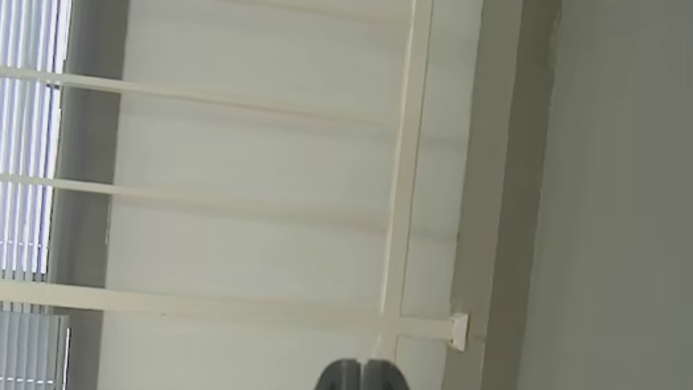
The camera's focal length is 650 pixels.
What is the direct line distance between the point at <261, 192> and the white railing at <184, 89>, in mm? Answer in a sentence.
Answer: A straight line from the point at <261, 192> to the white railing at <184, 89> would be 237 mm long.
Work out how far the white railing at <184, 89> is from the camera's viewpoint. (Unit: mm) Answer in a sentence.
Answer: The depth of the white railing at <184, 89> is 1249 mm.
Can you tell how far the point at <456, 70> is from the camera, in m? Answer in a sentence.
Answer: Seen from the camera, the point at <456, 70> lies at a depth of 1.349 m.
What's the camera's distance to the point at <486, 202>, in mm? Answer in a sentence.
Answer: Seen from the camera, the point at <486, 202> lies at a depth of 1216 mm.
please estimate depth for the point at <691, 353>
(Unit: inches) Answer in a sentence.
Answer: In camera coordinates, the point at <691, 353> has a depth of 28.1 in.
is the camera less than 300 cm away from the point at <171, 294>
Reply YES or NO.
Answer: YES
